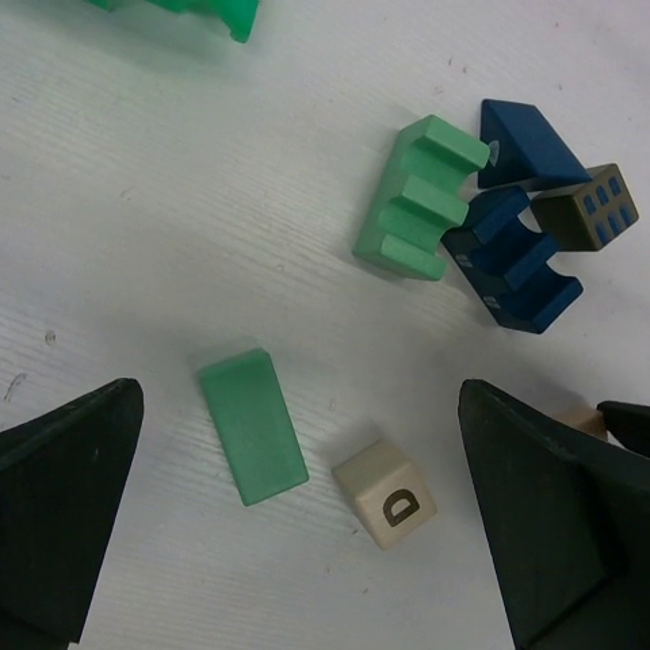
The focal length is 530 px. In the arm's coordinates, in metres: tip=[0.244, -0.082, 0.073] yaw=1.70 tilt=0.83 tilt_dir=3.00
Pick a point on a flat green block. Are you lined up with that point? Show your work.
Flat green block: pixel (252, 424)
Going straight down, the gripper lands at: (253, 381)
Offset right in the image ≈ 0.000 m
Offset up in the image ≈ -0.018 m
Image right, in the arm's axes = (cos(yaw), sin(yaw)) = (cos(1.70), sin(1.70)) = (-0.129, 0.992)
Image up, in the arm's axes = (-sin(yaw), cos(yaw)) = (-0.992, -0.129)
Move = offset right * image right + offset up * image up = 0.000 * (-0.129, 0.992) + (-0.018) * (-0.992, -0.129) = (0.018, 0.002) m
Target = tip + move = (0.244, -0.082) + (0.018, 0.002) = (0.262, -0.080) m
Length of the move = sqrt(0.018^2 + 0.002^2) = 0.018 m
Lined up (within 0.02 m)? 0.018 < 0.02, so yes
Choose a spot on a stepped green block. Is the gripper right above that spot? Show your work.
Stepped green block: pixel (421, 198)
Going straight down, the gripper lands at: (253, 381)
Offset right in the image ≈ 0.063 m
Offset up in the image ≈ 0.073 m
Image right, in the arm's axes = (cos(yaw), sin(yaw)) = (cos(1.70), sin(1.70)) = (-0.129, 0.992)
Image up, in the arm's axes = (-sin(yaw), cos(yaw)) = (-0.992, -0.129)
Move = offset right * image right + offset up * image up = 0.063 * (-0.129, 0.992) + 0.073 * (-0.992, -0.129) = (-0.081, 0.053) m
Target = tip + move = (0.244, -0.082) + (-0.081, 0.053) = (0.163, -0.029) m
Length of the move = sqrt((-0.081)^2 + 0.053^2) = 0.097 m
Lined up (within 0.02 m)? 0.097 >= 0.02, so no
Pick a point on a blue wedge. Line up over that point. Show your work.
Blue wedge: pixel (532, 144)
Going straight down, the gripper lands at: (253, 381)
Offset right in the image ≈ 0.116 m
Offset up in the image ≈ 0.100 m
Image right, in the arm's axes = (cos(yaw), sin(yaw)) = (cos(1.70), sin(1.70)) = (-0.129, 0.992)
Image up, in the arm's axes = (-sin(yaw), cos(yaw)) = (-0.992, -0.129)
Move = offset right * image right + offset up * image up = 0.116 * (-0.129, 0.992) + 0.100 * (-0.992, -0.129) = (-0.114, 0.102) m
Target = tip + move = (0.244, -0.082) + (-0.114, 0.102) = (0.130, 0.020) m
Length of the move = sqrt((-0.114)^2 + 0.102^2) = 0.153 m
Lined up before moving (within 0.02 m)? 0.153 >= 0.02, so no
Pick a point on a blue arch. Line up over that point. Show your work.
Blue arch: pixel (512, 259)
Going straight down, the gripper lands at: (253, 381)
Offset right in the image ≈ 0.111 m
Offset up in the image ≈ 0.051 m
Image right, in the arm's axes = (cos(yaw), sin(yaw)) = (cos(1.70), sin(1.70)) = (-0.129, 0.992)
Image up, in the arm's axes = (-sin(yaw), cos(yaw)) = (-0.992, -0.129)
Move = offset right * image right + offset up * image up = 0.111 * (-0.129, 0.992) + 0.051 * (-0.992, -0.129) = (-0.065, 0.104) m
Target = tip + move = (0.244, -0.082) + (-0.065, 0.104) = (0.179, 0.022) m
Length of the move = sqrt((-0.065)^2 + 0.104^2) = 0.123 m
Lined up before moving (within 0.02 m)? 0.123 >= 0.02, so no
